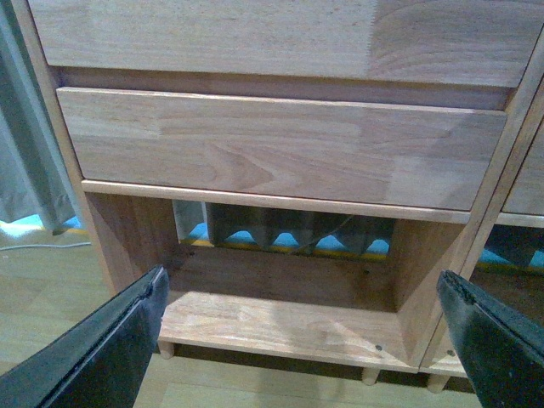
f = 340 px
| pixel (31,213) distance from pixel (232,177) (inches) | 42 |
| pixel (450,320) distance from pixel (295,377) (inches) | 28 |
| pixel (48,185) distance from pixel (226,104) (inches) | 38 |
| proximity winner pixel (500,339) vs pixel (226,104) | pixel (500,339) |
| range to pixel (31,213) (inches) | 46 |
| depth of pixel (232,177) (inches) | 18 |
